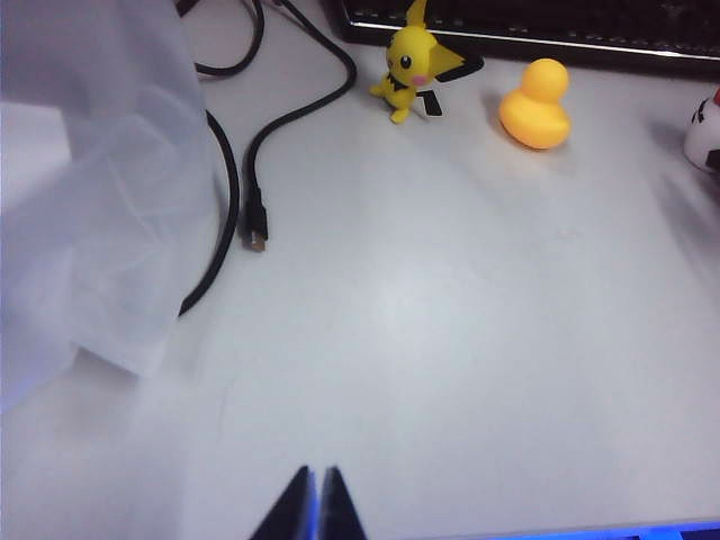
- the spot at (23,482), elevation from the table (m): 0.000
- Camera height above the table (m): 0.182
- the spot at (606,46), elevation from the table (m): 0.022
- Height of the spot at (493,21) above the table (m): 0.024
